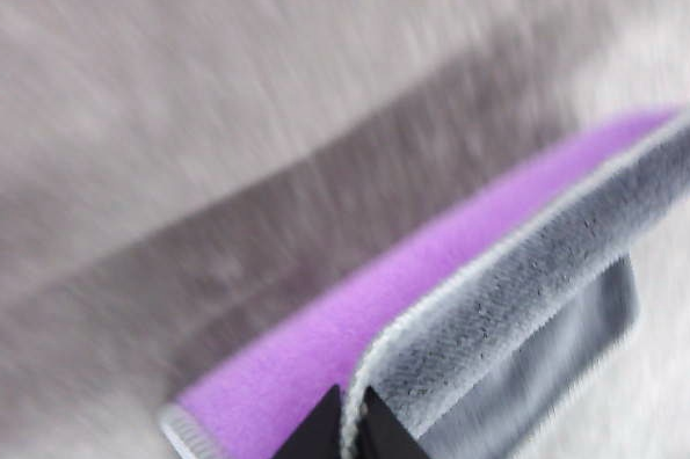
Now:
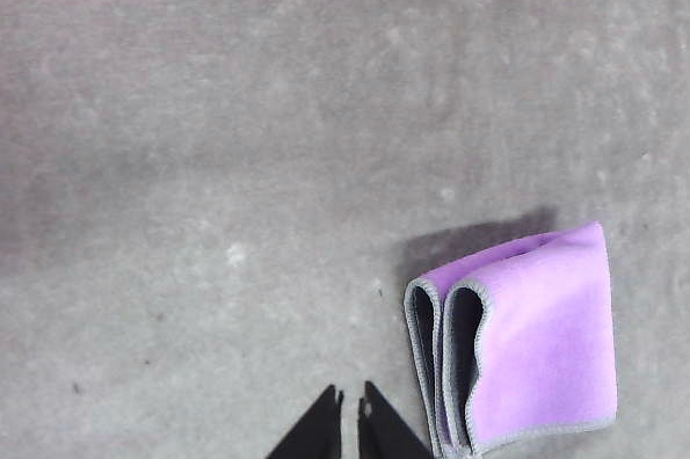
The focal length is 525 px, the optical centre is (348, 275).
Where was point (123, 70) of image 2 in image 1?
out of view
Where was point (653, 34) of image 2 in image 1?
out of view
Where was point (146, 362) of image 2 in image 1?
out of view
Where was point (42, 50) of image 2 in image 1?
out of view
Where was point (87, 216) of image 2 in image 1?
out of view
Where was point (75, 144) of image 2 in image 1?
out of view
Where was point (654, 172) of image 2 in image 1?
[542, 106]
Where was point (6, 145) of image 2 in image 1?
out of view
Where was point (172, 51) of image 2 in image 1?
out of view
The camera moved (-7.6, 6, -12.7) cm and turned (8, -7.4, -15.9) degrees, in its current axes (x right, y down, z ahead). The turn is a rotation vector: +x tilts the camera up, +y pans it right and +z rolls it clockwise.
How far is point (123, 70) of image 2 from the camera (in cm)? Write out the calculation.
In image 1: out of view, so can't triangulate
Estimated depth ≈ 22.7 cm
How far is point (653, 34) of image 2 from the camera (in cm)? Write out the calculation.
In image 1: out of view, so can't triangulate
Estimated depth ≈ 37.9 cm
